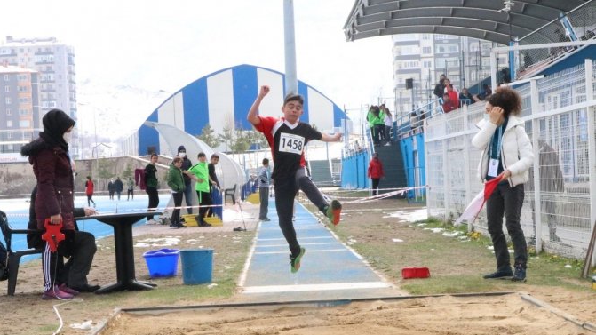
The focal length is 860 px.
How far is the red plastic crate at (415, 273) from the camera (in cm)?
1031.2
